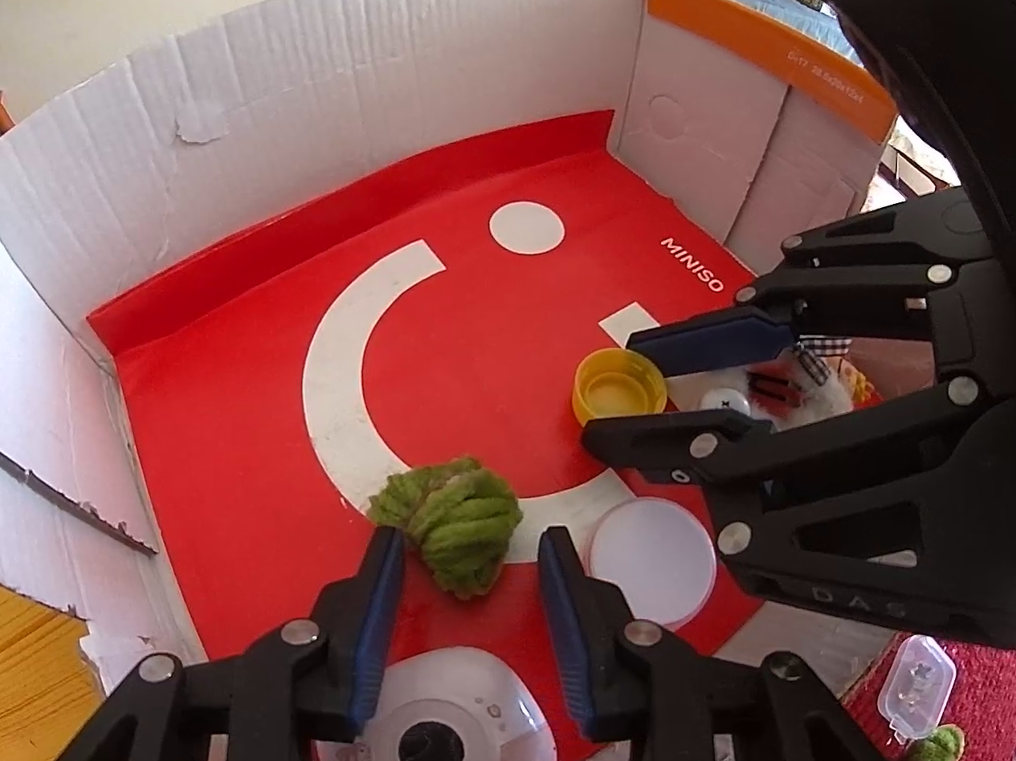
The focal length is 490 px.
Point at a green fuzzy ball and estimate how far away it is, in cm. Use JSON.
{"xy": [458, 510], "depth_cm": 11.4}
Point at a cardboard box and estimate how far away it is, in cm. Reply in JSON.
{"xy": [172, 140], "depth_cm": 11.8}
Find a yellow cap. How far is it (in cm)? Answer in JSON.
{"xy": [618, 383], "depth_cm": 15.5}
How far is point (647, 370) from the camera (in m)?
0.15
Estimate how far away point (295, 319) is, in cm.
17.2
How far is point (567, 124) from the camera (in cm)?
20.1
